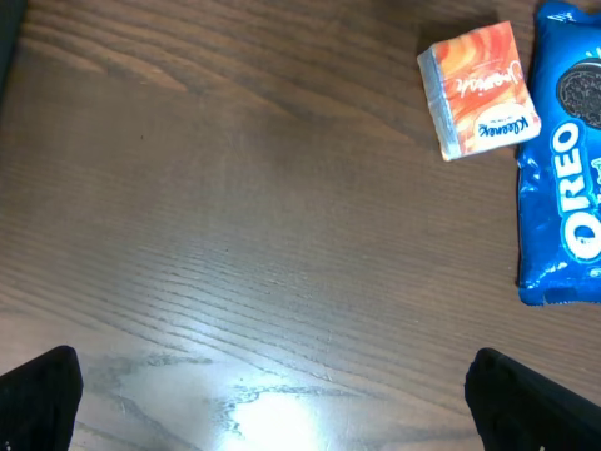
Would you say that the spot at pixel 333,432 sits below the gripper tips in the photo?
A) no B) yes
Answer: B) yes
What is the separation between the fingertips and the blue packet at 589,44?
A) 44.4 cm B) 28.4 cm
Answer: B) 28.4 cm
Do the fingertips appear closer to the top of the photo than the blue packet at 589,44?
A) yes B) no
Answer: B) no
